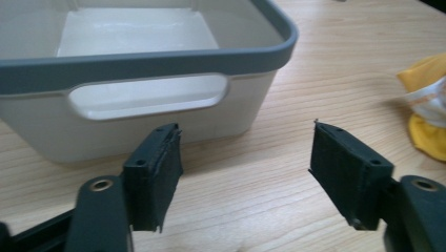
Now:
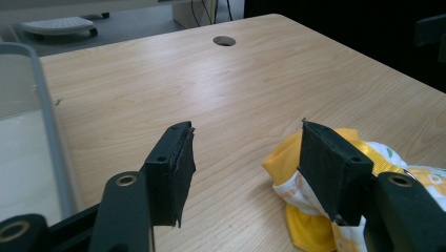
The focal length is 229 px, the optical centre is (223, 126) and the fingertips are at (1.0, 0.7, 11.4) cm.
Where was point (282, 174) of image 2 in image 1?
[422, 81]
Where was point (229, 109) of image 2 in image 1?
[344, 46]
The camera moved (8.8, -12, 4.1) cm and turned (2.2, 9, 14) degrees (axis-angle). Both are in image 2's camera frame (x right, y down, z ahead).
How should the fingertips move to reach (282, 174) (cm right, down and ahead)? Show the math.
Match in image 1: (422, 81)
Lens distortion: small
Without the rotation = (422, 81) rotated by (-2.2, -9, -14) degrees = (352, 57)
Disparity in y = 57 − 174 = -117 px
Pixels from centre = 57 − 126 = -69 px
Depth = (focal length × move down − pixels from centre × move ahead) / disparity = (229 × (-12) − (-69) × 4.1) / (-117) = (-2748 − (-282.9)) / (-117) = -2465.1 / (-117) = 21.1 cm
Right of the camera = (x − centre x) × depth / focal length = (282 − 223) × 21.1 / 229 = 5.4 cm
Down from the camera = (y − centre y) × depth / focal length = (174 − 126) × 21.1 / 229 = 4.4 cm
From the fingertips = (right, down, depth) − fingertips = (5.4, 4.4, 21.1) − (1.0, 0.7, 11.4) = (4.4, 3.7, 9.7) cm
Between the fingers? no
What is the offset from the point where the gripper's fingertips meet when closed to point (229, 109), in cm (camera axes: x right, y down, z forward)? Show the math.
Match in image 1: (344, 46)
Lens distortion: small
Without the rotation = (344, 46) rotated by (-2.2, -9, -14) degrees = (281, 39)
Disparity in y = 39 − 109 = -70 px
Pixels from centre = 39 − 126 = -87 px
Depth = (focal length × move down − pixels from centre × move ahead) / disparity = (229 × (-12) − (-87) × 4.1) / (-70) = (-2748 − (-356.7)) / (-70) = -2391.3 / (-70) = 34.2 cm
Right of the camera = (x − centre x) × depth / focal length = (229 − 223) × 34.2 / 229 = 0.9 cm
Down from the camera = (y − centre y) × depth / focal length = (109 − 126) × 34.2 / 229 = -2.5 cm
From the fingertips = (right, down, depth) − fingertips = (0.9, -2.5, 34.2) − (1.0, 0.7, 11.4) = (-0.1, -3.2, 22.8) cm
Between the fingers? no
